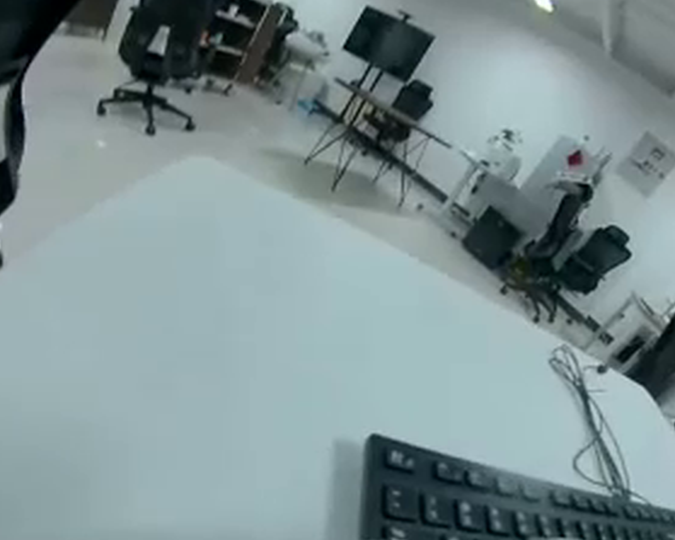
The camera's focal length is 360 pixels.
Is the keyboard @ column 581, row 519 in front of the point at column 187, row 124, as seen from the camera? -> Yes
